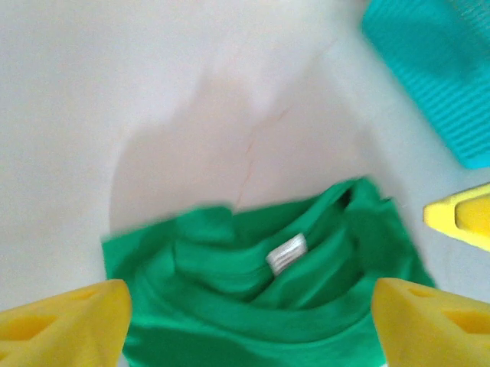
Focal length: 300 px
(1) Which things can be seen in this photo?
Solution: There is a crumpled green cloth item with a small white label, part of a textured teal object, a yellow object at the right edge, and two yellow gripper fingers, over a pale surface.
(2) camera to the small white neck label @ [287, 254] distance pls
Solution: 8.7 in.
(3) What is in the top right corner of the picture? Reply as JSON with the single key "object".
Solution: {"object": "part of a teal object with a textured, grid-like surface"}
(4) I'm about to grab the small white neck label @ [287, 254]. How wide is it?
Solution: 0.6 in.
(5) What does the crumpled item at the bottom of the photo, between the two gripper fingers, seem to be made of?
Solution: It seems to be made of soft fabric.
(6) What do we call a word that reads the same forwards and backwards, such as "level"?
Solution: It is called a palindrome.
